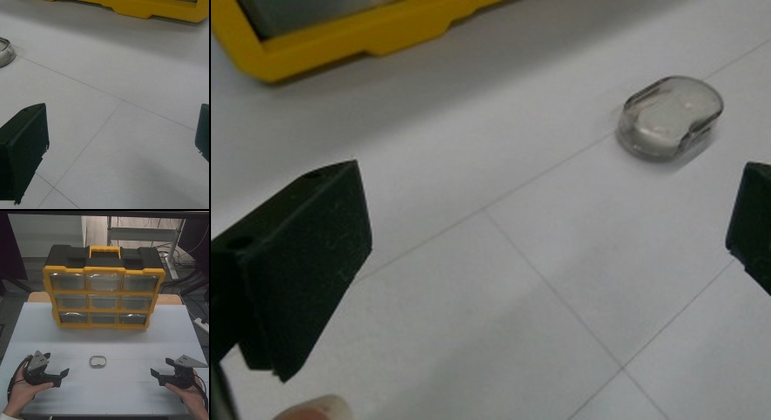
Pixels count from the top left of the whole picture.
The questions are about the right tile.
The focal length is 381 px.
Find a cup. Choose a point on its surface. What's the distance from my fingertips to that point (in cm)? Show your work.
Where the fingertips would meet: at (540, 193), depth ≈ 10.8 cm
Cup: at (668, 118), depth ≈ 20.4 cm
Forward = object depth − fingertip depth = 20.4 − 10.8 = 9.6 cm
Right of the fingertips ≈ 7.3 cm
Down from the fingertips ≈ -4.5 cm
Straight-line distance = √(forward² + right² + down²) = √(9.6² + 7.3² + (-4.5)²) = 12.9 cm
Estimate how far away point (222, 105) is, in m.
0.22
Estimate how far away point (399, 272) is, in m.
0.16
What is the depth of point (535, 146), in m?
0.21
